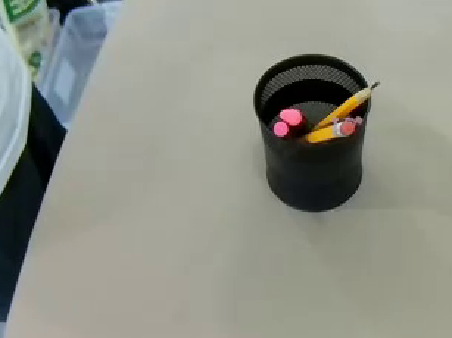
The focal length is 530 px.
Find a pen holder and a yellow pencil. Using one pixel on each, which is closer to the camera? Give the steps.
Pen holder: pixel (311, 177), depth ~ 39.2 cm
Yellow pencil: pixel (351, 105), depth ~ 34.3 cm
Comparison: 34.3 < 39.2
Answer: yellow pencil
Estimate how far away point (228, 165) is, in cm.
46.6
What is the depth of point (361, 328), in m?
0.401
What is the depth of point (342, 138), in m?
0.350
